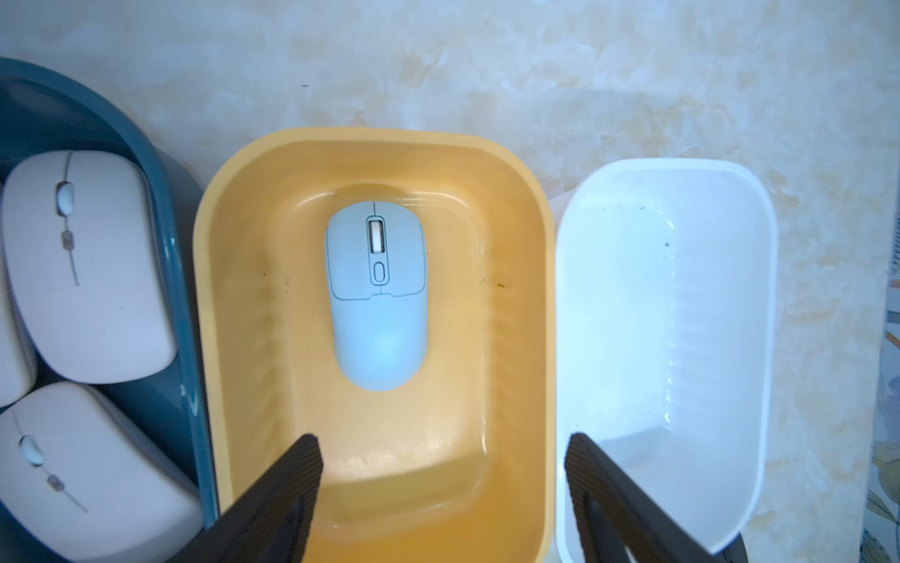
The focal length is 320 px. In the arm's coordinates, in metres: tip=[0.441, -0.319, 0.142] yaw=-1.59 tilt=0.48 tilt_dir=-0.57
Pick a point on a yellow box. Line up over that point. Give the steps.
Yellow box: at (371, 133)
Going straight down, the gripper lands at: (405, 355)
Error right in the image ≈ -0.018 m
Error up in the image ≈ 0.106 m
Image right, in the arm's axes = (cos(yaw), sin(yaw)) = (cos(-1.59), sin(-1.59)) = (-0.019, -1.000)
Image up, in the arm's axes = (-sin(yaw), cos(yaw)) = (1.000, -0.019)
Move = error right * image right + error up * image up = -0.018 * (-0.019, -1.000) + 0.106 * (1.000, -0.019) = (0.106, 0.016) m
Goal = tip + move = (0.441, -0.319) + (0.106, 0.016) = (0.547, -0.303) m
Distance to move = sqrt(0.106^2 + 0.016^2) = 0.107 m
Already lined up (within 0.02 m)? 0.107 >= 0.02, so no
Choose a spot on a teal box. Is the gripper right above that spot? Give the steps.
Teal box: at (166, 195)
Going straight down, the gripper lands at: (405, 355)
Error right in the image ≈ -0.096 m
Error up in the image ≈ 0.078 m
Image right, in the arm's axes = (cos(yaw), sin(yaw)) = (cos(-1.59), sin(-1.59)) = (-0.019, -1.000)
Image up, in the arm's axes = (-sin(yaw), cos(yaw)) = (1.000, -0.019)
Move = error right * image right + error up * image up = -0.096 * (-0.019, -1.000) + 0.078 * (1.000, -0.019) = (0.080, 0.095) m
Goal = tip + move = (0.441, -0.319) + (0.080, 0.095) = (0.521, -0.224) m
Distance to move = sqrt(0.080^2 + 0.095^2) = 0.124 m
Lined up (within 0.02 m)? 0.124 >= 0.02, so no
